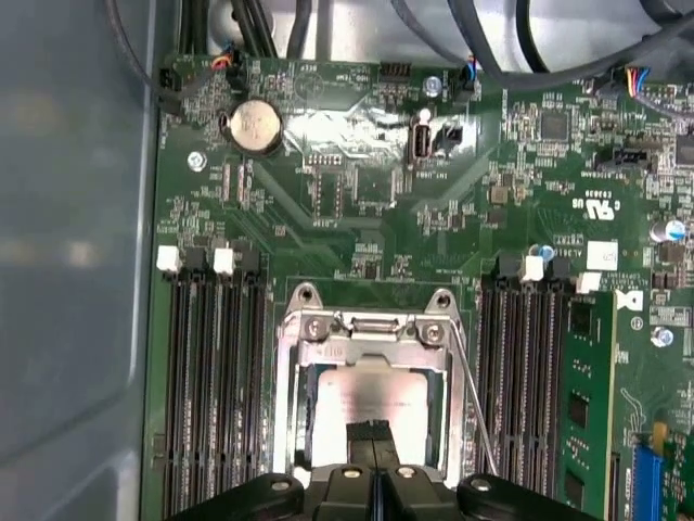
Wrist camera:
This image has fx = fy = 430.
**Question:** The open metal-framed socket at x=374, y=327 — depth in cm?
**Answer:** approximately 16.9 centimeters

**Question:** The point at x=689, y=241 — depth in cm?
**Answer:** approximately 17.8 centimeters

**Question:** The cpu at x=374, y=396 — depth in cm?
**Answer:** approximately 16.6 centimeters

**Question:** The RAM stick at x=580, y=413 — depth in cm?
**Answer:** approximately 15.7 centimeters

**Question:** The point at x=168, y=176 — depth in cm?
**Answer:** approximately 17.3 centimeters

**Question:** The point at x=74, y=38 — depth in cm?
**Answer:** approximately 12.0 centimeters

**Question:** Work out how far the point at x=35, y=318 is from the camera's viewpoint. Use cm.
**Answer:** approximately 11.0 centimeters

